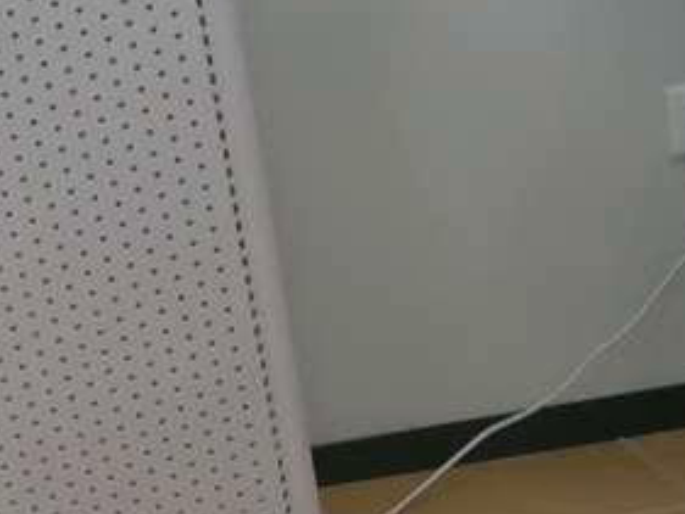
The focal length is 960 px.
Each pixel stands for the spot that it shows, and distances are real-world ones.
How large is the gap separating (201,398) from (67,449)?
118 mm

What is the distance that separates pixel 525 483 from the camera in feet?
3.932

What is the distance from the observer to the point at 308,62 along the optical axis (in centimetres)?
121.6

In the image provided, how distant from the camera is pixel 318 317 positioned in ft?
4.121

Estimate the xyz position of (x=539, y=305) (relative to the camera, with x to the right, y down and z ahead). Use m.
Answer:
(0.247, 0.066, 1.284)

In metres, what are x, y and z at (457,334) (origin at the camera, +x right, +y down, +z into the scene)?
(0.144, 0.103, 1.278)

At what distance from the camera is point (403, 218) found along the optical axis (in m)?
1.252

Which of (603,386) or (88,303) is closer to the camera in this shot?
(88,303)

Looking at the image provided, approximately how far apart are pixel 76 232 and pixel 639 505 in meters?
0.717

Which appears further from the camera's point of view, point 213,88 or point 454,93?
point 454,93

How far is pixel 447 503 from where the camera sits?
1175mm

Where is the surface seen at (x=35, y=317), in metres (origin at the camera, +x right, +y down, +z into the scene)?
(-0.240, 0.046, 0.729)

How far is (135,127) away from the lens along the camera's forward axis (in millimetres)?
721

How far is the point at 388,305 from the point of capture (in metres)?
1.263

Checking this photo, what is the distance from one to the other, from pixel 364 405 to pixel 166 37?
2.238 feet

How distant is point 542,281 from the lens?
4.205 feet

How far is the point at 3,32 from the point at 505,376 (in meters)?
0.813

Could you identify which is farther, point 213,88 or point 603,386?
point 603,386

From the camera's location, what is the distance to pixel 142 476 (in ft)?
2.466

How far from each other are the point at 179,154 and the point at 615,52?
71.1cm

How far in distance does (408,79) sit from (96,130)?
58.9 centimetres
